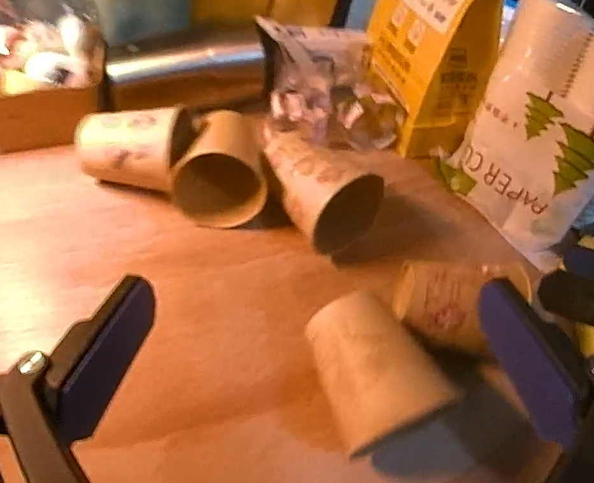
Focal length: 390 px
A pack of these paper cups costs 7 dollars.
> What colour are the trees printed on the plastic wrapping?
Green
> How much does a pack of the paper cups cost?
7 dollars
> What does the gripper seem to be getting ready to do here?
Pick up or tidy the cups
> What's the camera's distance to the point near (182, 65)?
33.1 cm
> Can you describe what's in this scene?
Five brown paper cups lie on their sides on a wooden surface, between the dark jaws of a gripper and a cluttered background. Behind them are a clear bag of small pinkish wrapped items, a yellow package, a shiny metallic cylinder and a plastic-wrapped stack of cups with green tree designs.
